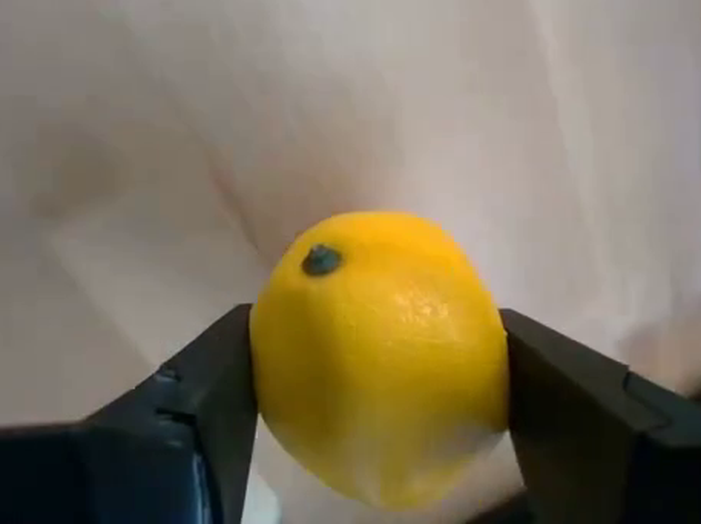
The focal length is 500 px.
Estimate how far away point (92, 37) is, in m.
0.109
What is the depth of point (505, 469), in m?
0.188
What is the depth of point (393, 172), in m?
0.135
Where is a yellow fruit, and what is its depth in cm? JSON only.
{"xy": [378, 333], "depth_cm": 7.8}
